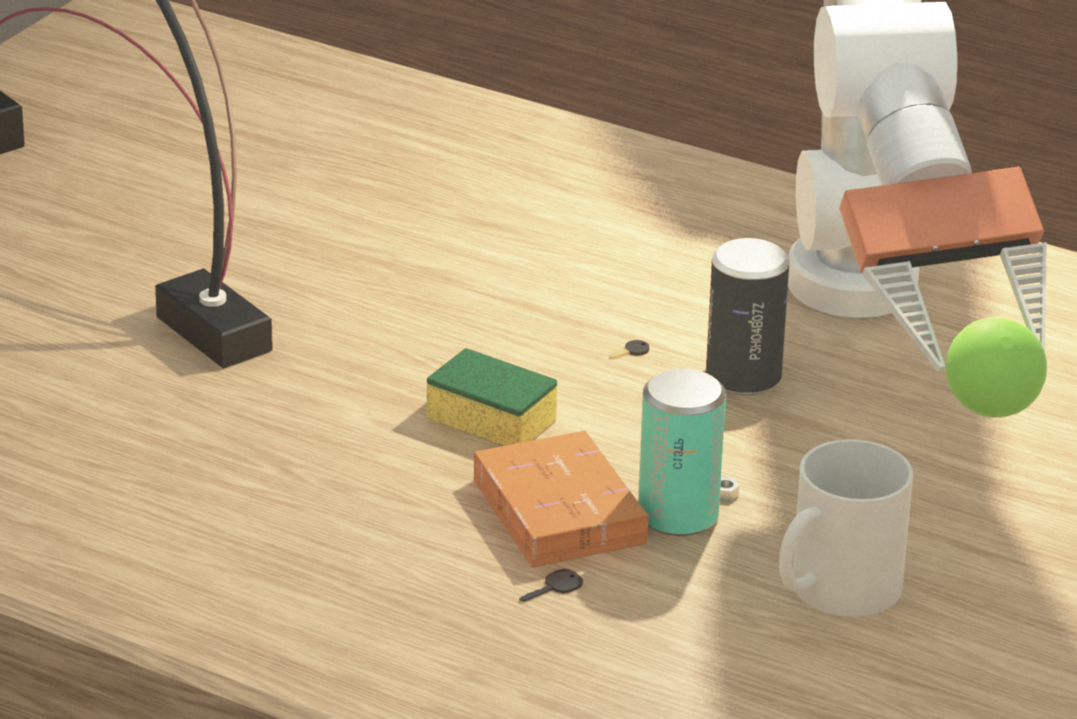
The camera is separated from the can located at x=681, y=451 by 2.64m.
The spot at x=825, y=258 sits 2.99m from the camera.
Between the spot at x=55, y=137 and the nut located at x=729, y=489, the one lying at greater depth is the spot at x=55, y=137.
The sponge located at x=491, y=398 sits 2.78m from the camera.
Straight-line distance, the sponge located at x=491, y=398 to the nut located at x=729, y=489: 0.21m.
